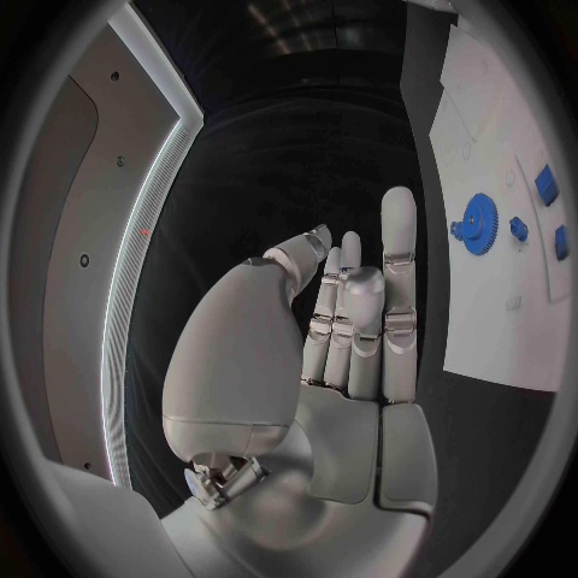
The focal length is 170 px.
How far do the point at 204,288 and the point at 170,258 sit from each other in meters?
0.431

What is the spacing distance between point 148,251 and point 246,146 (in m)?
1.043

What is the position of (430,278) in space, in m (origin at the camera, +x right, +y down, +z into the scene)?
(0.285, -0.019, 0.267)

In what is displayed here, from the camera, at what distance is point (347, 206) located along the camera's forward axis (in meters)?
0.610

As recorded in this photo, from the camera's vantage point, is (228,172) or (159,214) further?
(159,214)

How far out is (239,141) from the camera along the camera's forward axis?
918 mm

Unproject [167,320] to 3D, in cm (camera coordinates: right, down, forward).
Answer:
(-73.9, 14.6, 81.5)

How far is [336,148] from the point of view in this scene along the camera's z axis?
672mm

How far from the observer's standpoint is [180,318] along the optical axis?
2.564 feet

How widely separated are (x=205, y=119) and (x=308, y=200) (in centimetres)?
159.2

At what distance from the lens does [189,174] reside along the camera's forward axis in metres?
1.051

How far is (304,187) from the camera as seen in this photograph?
0.687 meters

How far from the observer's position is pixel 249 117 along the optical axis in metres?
0.949

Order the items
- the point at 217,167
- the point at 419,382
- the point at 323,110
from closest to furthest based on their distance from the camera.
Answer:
1. the point at 419,382
2. the point at 323,110
3. the point at 217,167

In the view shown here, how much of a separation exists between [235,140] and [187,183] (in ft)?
1.522

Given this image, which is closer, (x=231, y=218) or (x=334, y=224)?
(x=334, y=224)

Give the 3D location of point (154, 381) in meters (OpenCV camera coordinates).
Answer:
(-0.887, 0.471, 0.783)

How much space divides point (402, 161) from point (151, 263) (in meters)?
1.692

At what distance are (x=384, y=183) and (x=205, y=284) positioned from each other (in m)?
0.908

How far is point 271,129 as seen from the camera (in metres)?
0.839

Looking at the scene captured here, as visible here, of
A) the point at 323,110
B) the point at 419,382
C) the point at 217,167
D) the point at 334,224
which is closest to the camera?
the point at 419,382

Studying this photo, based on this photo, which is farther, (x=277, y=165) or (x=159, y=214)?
(x=159, y=214)

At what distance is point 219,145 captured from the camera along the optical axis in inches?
38.99
